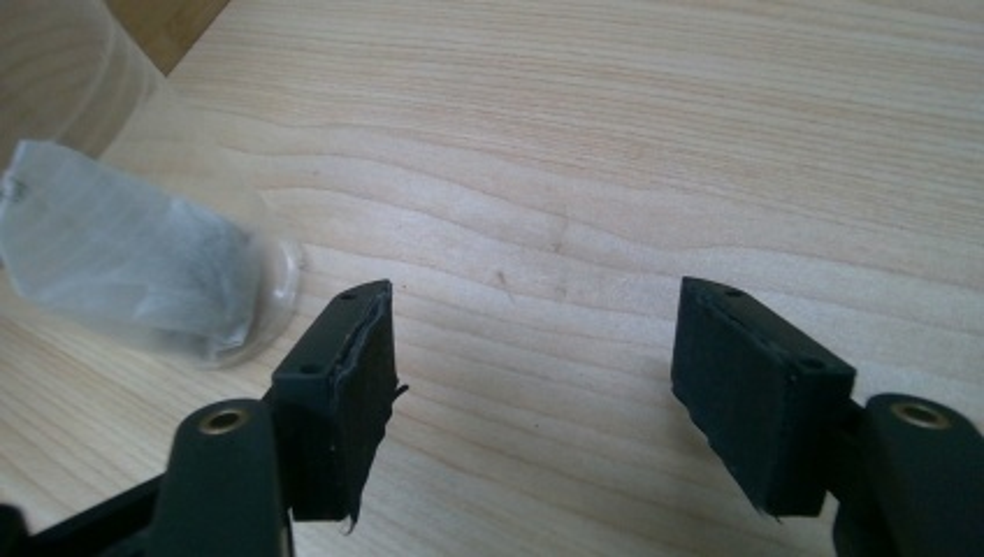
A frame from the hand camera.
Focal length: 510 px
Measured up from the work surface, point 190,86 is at 0 mm.
